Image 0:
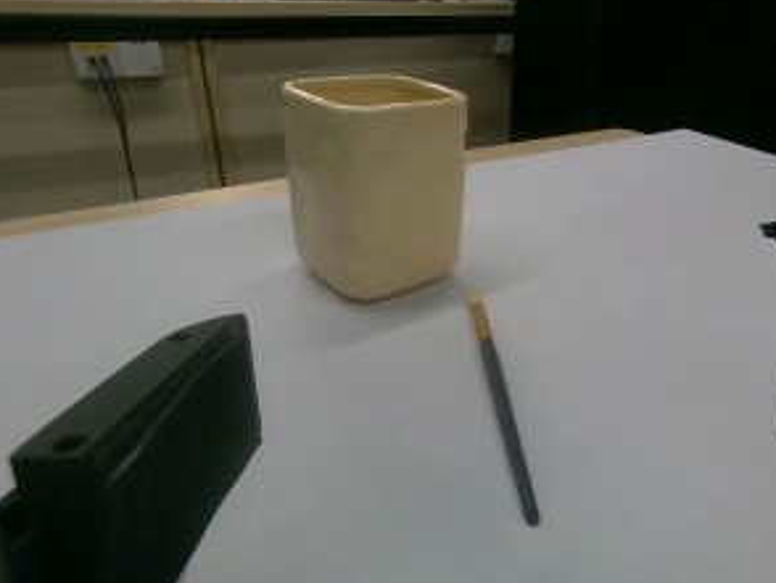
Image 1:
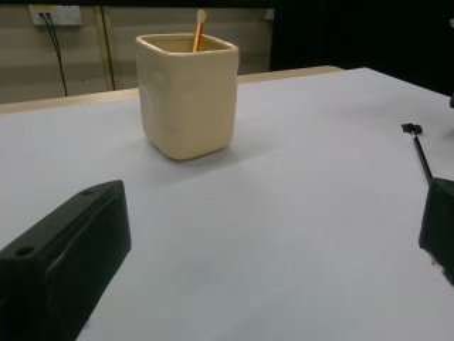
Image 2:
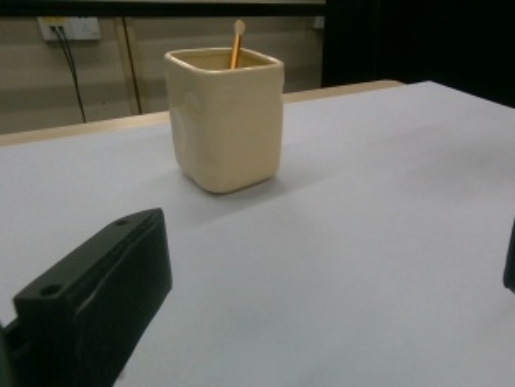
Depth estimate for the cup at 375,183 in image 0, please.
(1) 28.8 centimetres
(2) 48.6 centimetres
(1) 28.8 centimetres
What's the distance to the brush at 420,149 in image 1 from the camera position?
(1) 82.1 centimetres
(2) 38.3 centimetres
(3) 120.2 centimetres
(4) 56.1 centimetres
(2) 38.3 centimetres
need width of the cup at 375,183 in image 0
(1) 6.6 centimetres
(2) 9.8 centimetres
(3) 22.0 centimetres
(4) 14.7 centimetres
(2) 9.8 centimetres
